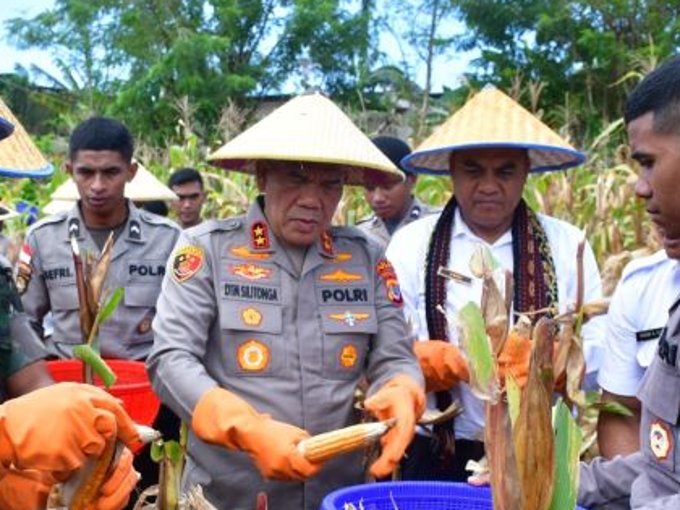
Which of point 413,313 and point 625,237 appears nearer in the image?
point 413,313

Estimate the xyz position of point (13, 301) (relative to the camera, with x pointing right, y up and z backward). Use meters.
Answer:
(-0.91, -0.13, -2.60)

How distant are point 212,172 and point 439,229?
5.79m

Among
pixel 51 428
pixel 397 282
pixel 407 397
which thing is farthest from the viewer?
pixel 397 282

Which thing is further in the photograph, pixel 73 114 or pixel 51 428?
pixel 73 114

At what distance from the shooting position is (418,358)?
10.0 ft

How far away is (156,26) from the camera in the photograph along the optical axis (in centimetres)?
2662

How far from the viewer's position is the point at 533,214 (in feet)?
11.3

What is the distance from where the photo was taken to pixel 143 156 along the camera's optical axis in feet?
42.6

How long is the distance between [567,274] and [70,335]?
82.9 inches

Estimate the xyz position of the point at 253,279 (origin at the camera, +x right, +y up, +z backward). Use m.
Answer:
(-0.25, -0.07, -2.80)

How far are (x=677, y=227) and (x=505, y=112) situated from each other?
1477mm

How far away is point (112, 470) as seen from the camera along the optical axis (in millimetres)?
1511

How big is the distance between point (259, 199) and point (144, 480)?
140cm

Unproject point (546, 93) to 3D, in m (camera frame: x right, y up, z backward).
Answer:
(4.40, 3.45, -21.68)

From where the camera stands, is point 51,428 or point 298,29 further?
point 298,29

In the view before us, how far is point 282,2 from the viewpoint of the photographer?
26.9 metres

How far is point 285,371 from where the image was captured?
108 inches

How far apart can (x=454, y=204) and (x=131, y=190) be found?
373cm

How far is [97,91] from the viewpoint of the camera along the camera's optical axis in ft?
83.7

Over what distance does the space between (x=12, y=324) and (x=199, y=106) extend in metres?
20.5

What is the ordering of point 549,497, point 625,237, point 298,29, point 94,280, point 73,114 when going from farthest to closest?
point 298,29 > point 73,114 > point 625,237 > point 94,280 > point 549,497

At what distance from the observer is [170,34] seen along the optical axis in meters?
26.6
